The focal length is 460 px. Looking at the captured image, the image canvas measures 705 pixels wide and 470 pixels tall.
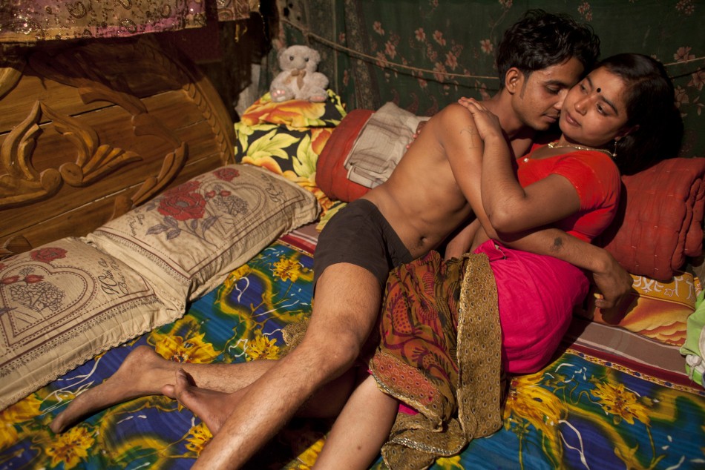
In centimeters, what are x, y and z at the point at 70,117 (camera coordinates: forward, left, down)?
(203, 124, -52)

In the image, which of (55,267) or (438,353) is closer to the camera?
(438,353)

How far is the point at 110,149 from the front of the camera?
2.20m

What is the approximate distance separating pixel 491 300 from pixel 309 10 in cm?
206

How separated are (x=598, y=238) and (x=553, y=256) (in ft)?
1.36

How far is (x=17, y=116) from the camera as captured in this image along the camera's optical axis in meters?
1.90

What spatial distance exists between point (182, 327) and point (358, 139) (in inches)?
47.5

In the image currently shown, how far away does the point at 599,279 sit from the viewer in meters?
1.55

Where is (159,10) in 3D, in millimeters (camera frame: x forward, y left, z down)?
(2084, 872, -1016)

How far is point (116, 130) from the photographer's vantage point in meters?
2.21

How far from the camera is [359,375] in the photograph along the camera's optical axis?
1.47 meters

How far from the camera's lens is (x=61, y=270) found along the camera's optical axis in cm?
181

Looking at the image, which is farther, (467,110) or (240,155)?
(240,155)

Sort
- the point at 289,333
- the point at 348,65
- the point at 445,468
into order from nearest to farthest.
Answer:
the point at 445,468
the point at 289,333
the point at 348,65

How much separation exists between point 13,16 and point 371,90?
64.7 inches

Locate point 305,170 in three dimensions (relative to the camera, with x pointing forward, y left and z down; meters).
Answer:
(2.53, 0.26, -0.35)

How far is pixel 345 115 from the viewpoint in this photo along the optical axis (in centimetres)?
268

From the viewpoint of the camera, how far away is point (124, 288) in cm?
184

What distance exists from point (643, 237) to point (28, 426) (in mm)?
2224

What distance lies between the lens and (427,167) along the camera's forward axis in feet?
5.58

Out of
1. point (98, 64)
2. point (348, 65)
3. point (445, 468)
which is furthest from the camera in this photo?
point (348, 65)

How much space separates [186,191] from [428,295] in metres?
1.34

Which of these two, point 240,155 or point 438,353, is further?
point 240,155
